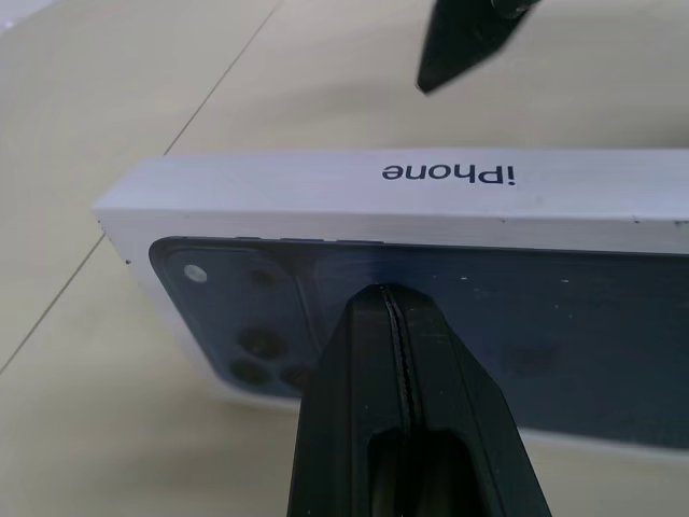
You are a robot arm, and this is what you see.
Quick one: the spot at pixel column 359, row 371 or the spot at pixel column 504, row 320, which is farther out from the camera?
The spot at pixel column 504, row 320
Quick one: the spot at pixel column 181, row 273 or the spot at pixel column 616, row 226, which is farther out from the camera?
The spot at pixel column 181, row 273
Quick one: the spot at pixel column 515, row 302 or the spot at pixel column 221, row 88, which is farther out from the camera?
The spot at pixel column 221, row 88
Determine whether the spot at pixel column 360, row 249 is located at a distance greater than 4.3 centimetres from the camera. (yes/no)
Yes
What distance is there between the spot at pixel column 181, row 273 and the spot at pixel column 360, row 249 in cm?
5 centimetres
